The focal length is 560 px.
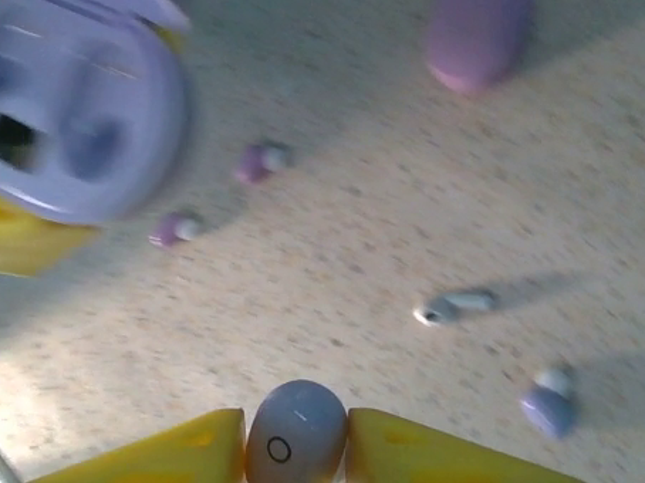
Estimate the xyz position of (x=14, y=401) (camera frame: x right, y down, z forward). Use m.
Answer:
(-0.193, 0.101, 0.338)

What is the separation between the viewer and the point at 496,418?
24.2cm

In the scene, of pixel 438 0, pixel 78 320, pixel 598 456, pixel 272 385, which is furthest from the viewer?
pixel 78 320

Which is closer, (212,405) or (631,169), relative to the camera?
(631,169)

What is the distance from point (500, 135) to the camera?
25.7 centimetres

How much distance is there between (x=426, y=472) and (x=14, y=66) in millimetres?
102

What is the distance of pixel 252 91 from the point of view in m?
0.307

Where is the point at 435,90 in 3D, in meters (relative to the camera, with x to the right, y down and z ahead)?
(0.054, -0.073, 0.271)

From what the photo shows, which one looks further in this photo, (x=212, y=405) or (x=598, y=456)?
(x=212, y=405)

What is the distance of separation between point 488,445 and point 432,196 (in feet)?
0.366

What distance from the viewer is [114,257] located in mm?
325

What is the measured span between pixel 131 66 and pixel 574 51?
22.0 centimetres

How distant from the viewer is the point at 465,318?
0.252 metres

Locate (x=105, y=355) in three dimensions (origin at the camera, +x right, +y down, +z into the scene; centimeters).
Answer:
(-12.6, 6.7, 31.8)

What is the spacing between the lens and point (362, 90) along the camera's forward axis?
28.4 cm

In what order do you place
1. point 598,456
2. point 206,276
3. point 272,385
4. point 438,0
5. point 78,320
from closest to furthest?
point 598,456
point 438,0
point 272,385
point 206,276
point 78,320

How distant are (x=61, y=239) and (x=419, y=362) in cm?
18.2

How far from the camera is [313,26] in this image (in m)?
0.299

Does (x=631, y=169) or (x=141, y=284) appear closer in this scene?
(x=631, y=169)

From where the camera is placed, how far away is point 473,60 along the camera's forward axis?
24.1cm

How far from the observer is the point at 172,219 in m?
0.302

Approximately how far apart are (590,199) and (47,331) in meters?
0.309

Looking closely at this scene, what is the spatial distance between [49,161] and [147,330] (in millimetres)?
230
